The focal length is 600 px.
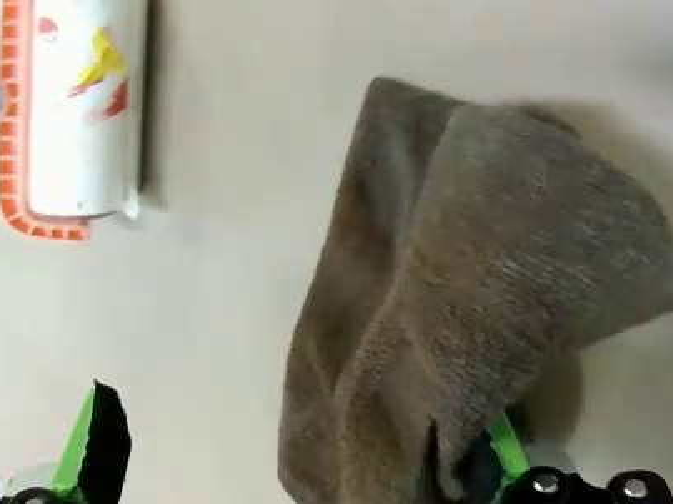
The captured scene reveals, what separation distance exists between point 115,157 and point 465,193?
17.9 cm

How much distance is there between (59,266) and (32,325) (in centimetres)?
7.3

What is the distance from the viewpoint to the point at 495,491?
0.113 metres

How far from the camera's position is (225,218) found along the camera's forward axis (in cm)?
26.8

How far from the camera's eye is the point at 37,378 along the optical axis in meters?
0.412

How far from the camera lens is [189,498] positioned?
1.059ft

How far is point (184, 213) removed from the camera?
11.17 inches

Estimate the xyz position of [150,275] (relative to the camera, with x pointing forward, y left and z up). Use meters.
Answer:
(0.306, 0.096, -0.013)

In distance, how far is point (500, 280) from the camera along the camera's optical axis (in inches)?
5.41

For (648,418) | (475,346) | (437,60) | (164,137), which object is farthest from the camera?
(164,137)

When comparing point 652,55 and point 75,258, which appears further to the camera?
point 75,258

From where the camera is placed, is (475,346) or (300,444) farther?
(300,444)

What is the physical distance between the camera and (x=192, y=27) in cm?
26.0

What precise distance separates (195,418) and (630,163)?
240 millimetres

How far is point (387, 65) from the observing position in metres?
0.209

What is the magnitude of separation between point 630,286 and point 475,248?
0.039m

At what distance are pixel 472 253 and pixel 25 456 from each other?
0.468 meters

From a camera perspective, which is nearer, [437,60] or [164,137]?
[437,60]

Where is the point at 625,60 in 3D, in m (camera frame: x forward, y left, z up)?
(0.162, -0.088, 0.055)

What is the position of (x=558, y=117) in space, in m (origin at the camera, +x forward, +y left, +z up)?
(0.178, -0.070, 0.041)

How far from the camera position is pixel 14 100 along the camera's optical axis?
0.820ft

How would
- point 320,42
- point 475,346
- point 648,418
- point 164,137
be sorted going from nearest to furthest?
point 475,346, point 648,418, point 320,42, point 164,137

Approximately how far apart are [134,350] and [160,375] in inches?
0.98
